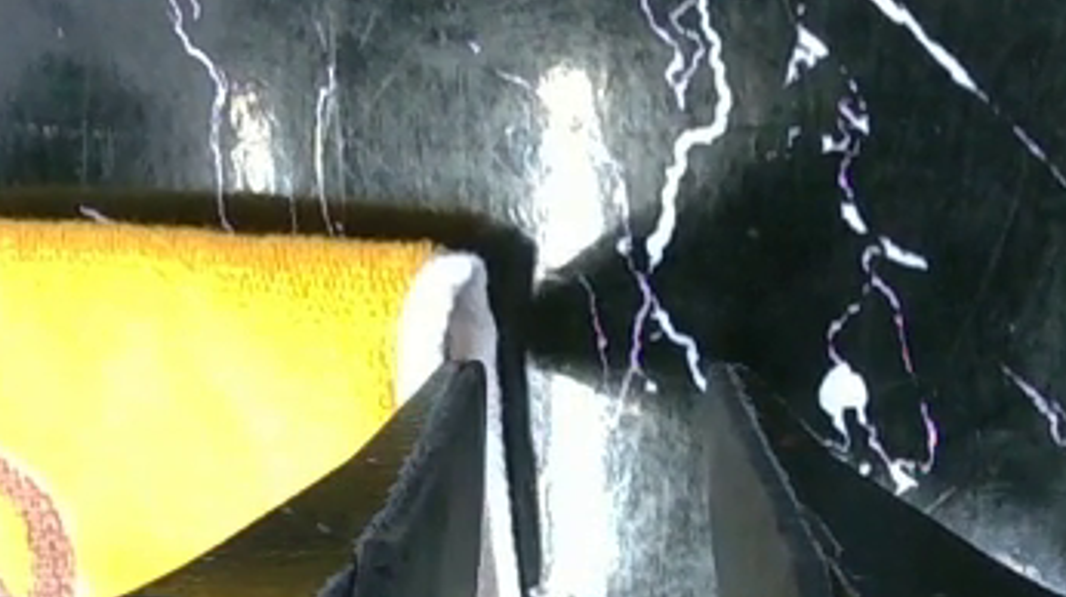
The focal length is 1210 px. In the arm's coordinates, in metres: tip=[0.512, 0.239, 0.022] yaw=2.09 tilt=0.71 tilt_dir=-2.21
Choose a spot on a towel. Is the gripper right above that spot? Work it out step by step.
Towel: pixel (16, 410)
Going straight down, the gripper lands at: (614, 372)
Offset right in the image ≈ -0.089 m
Offset up in the image ≈ -0.011 m
Image right, in the arm's axes = (cos(yaw), sin(yaw)) = (cos(2.09), sin(2.09)) = (-0.496, 0.868)
Image up, in the arm's axes = (-sin(yaw), cos(yaw)) = (-0.868, -0.496)
Move = offset right × image right + offset up × image up = -0.089 × (-0.496, 0.868) + (-0.011) × (-0.868, -0.496) = (0.054, -0.072) m
Goal = tip + move = (0.512, 0.239) + (0.054, -0.072) = (0.566, 0.167) m
Length of the move = √(0.054² + (-0.072)²) = 0.090 m
Lined up (within 0.02 m)? 0.090 ≥ 0.02, so no
